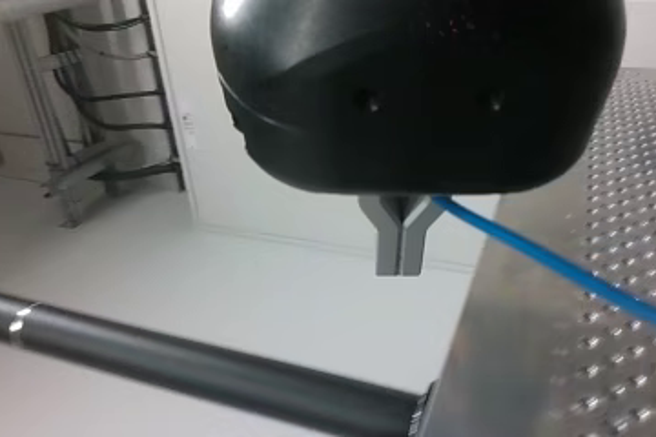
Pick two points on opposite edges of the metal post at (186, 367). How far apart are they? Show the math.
Physical size ≈ 2.8 cm
Edges: (180, 392), (193, 341)
Size in pixels = √((193 - 180)² + (392 - 341)²) = 53 px
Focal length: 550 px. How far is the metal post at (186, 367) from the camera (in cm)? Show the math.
Distance from the camera = focal length × physical size / size in pixels = 550 × 2.8 / 53 = 29.1 cm
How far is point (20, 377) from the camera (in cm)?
125.6
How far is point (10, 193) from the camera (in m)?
2.041
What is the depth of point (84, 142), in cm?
189.1
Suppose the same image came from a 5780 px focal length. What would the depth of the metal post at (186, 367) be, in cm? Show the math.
Distance from the camera = focal length × physical size / size in pixels = 5780 × 2.8 / 53 = 305.4 cm
